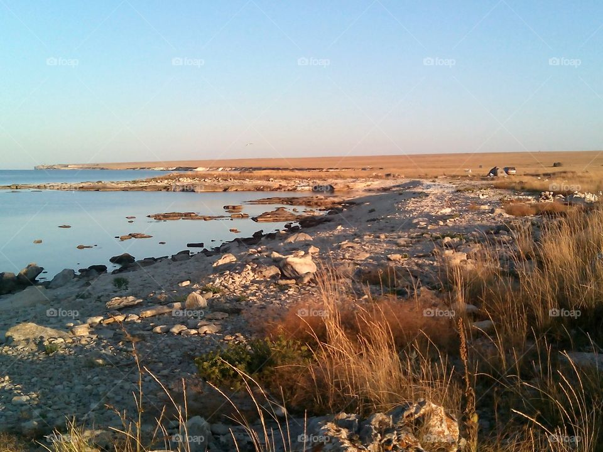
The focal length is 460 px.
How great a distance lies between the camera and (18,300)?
10.8 meters

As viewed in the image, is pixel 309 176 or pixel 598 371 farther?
pixel 309 176

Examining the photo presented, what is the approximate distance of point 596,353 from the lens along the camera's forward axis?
4.37 meters

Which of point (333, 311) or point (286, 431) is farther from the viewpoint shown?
point (333, 311)

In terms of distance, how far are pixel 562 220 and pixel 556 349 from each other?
4.26m

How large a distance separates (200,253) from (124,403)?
11.7 meters

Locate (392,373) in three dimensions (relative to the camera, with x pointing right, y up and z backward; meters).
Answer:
(0.76, -1.24, -3.90)

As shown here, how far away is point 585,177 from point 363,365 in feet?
101

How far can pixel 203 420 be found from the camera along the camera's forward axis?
3.89m

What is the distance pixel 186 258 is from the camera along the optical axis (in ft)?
50.0

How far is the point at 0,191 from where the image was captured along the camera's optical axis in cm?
5422

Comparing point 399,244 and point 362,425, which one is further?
point 399,244

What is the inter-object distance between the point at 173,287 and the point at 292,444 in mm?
7100

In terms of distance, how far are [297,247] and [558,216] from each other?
6.79 meters

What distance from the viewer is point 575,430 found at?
316cm

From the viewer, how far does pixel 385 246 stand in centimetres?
1203

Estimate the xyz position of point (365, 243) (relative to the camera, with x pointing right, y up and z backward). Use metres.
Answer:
(1.73, -0.48, -12.55)

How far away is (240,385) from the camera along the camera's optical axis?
15.4ft

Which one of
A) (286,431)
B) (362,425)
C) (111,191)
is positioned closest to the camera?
(362,425)

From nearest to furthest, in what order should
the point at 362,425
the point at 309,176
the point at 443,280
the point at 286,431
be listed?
the point at 362,425, the point at 286,431, the point at 443,280, the point at 309,176

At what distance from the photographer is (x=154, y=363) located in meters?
5.56

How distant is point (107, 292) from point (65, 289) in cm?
276

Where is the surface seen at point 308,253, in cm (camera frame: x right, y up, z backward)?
(16, -69, -1149)
